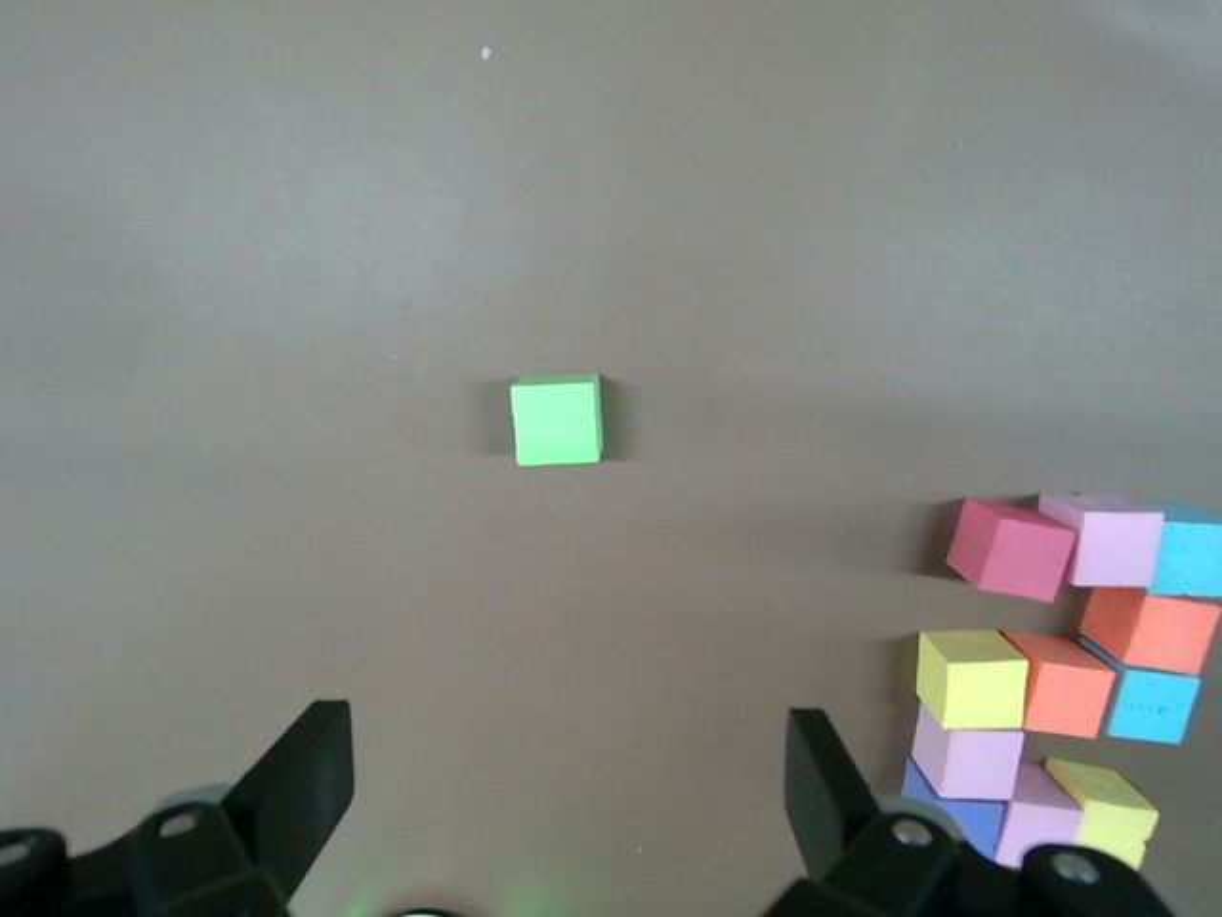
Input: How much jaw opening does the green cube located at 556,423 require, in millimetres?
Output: Approximately 66 mm
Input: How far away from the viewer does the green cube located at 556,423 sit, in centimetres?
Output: Approximately 54.2 cm
